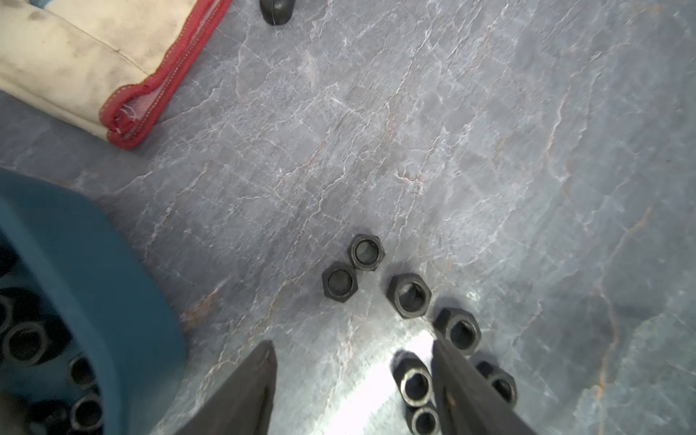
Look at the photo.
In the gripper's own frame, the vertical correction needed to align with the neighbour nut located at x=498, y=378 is 6 centimeters down.
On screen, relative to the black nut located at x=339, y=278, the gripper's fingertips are lower.
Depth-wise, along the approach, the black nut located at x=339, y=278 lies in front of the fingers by 6 centimeters.
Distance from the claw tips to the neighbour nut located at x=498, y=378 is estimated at 11 centimeters.
